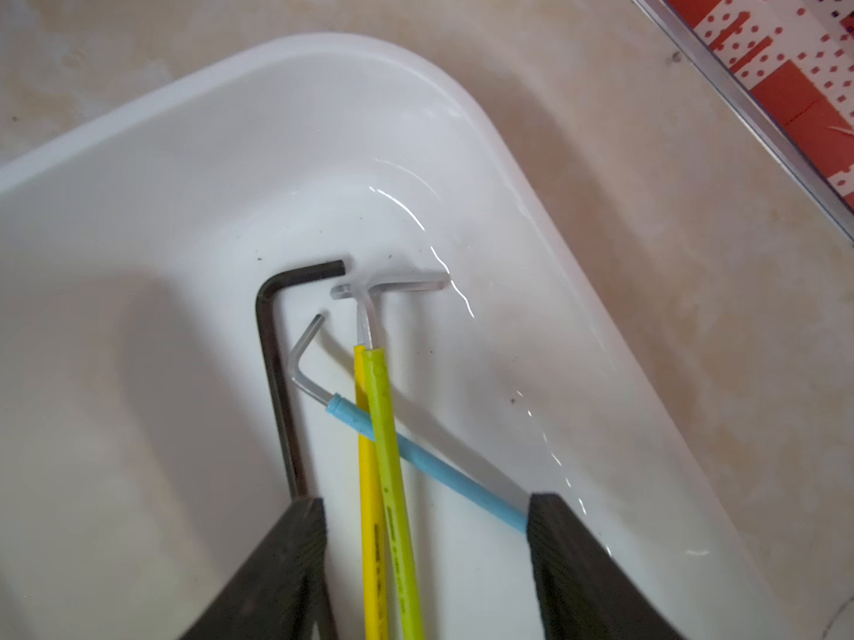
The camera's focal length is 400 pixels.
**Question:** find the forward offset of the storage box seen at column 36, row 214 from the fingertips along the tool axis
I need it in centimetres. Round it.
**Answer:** 4cm

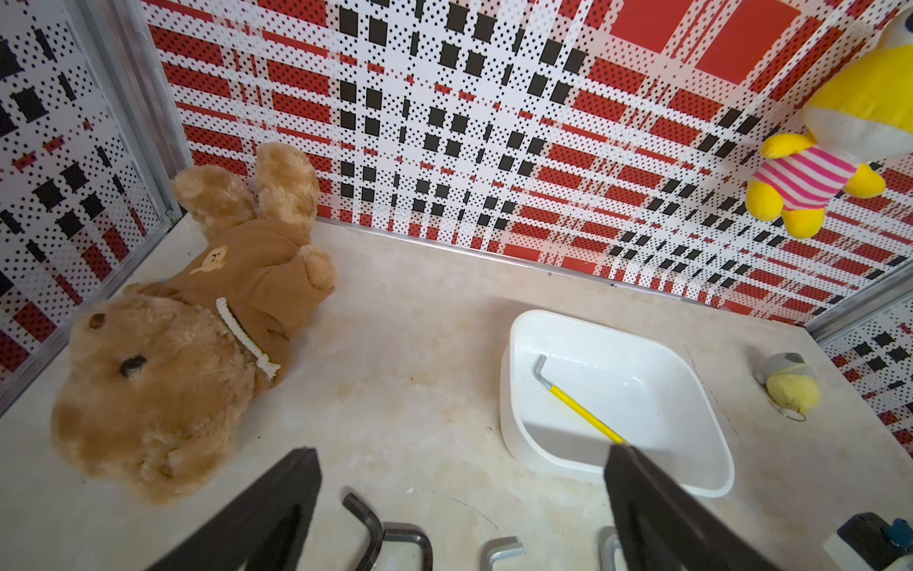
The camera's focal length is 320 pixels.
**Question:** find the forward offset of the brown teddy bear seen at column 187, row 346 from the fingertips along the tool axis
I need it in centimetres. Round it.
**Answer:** 12cm

